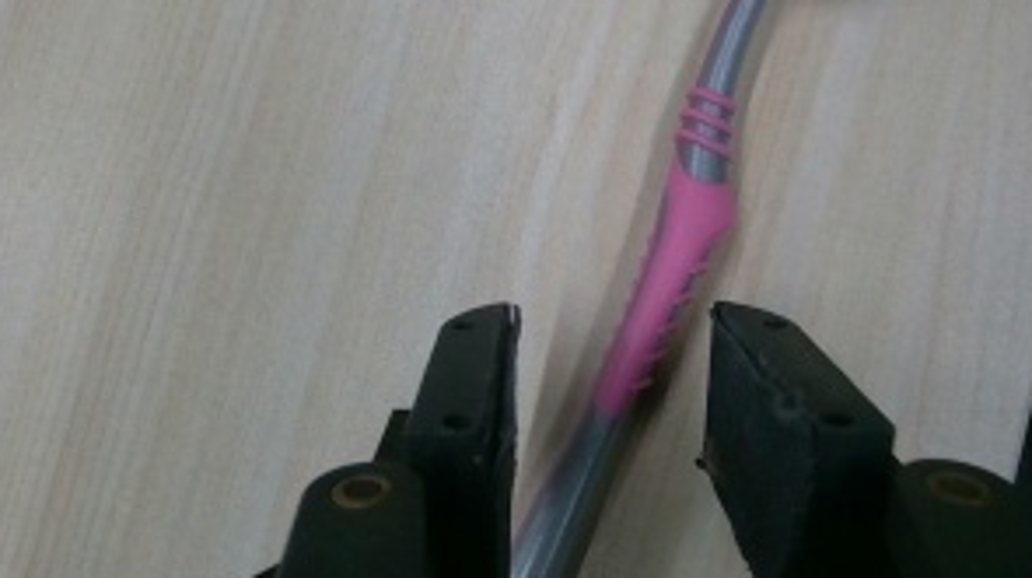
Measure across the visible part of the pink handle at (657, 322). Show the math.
True span ≈ 3.7 cm
Endpoints: (629, 407), (706, 182)
Span in pixels = √((706 − 629)² + (407 − 182)²) = 238 px
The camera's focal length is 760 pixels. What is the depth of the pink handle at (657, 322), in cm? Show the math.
Depth = focal length × true span ÷ span in pixels = 760 × 3.7 ÷ 238 = 11.8 cm
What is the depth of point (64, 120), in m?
0.14
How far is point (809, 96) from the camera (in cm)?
12.3
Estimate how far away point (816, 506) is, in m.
0.07
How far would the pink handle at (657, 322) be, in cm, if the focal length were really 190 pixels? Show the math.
Depth = focal length × true span ÷ span in pixels = 190 × 3.7 ÷ 238 = 3.0 cm
